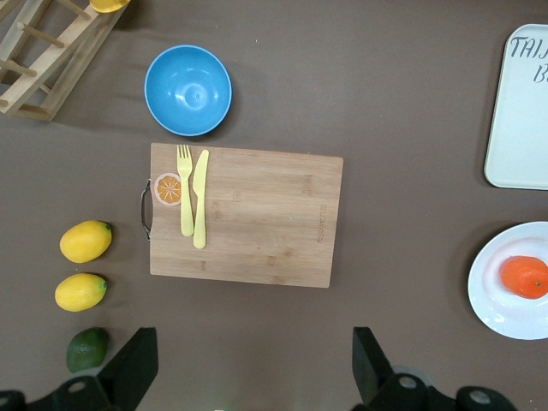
What's the left-right, up-down, front-back correction to get the jaws on the bamboo cutting board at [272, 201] in millimeters? Roughly is fine.
right 3mm, up 38mm, forward 420mm
